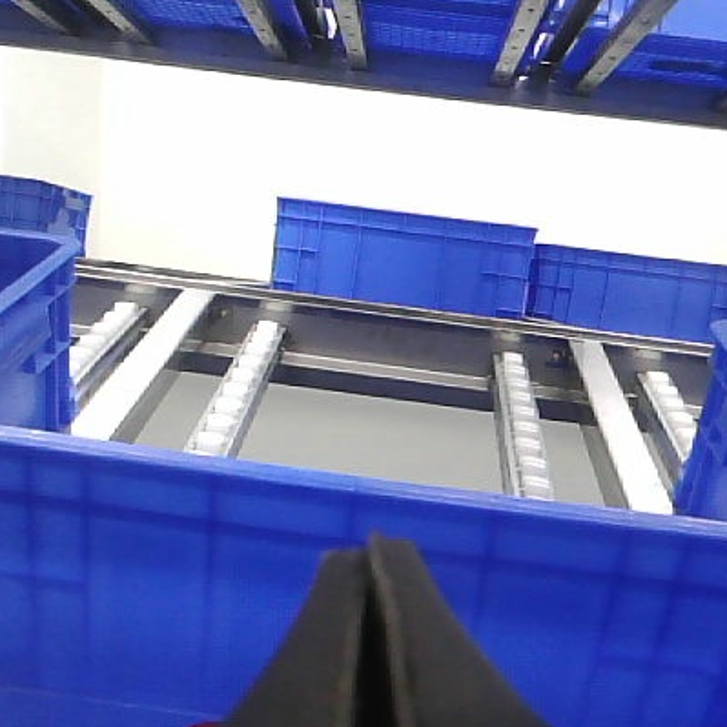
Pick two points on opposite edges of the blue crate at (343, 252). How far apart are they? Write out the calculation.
True size ≈ 36.2 cm
Opposite edges: (276, 243), (525, 274)
Apparent size = √((525 - 276)² + (274 - 243)²) = 251 px
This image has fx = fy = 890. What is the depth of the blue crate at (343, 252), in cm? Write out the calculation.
Depth = focal length · true size / apparent size = 890 · 36.2 / 251 = 128.4 cm
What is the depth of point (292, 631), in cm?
9.2
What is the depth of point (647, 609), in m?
0.43
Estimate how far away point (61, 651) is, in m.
0.47
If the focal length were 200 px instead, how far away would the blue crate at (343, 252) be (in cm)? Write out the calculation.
Depth = focal length · true size / apparent size = 200 · 36.2 / 251 = 28.8 cm
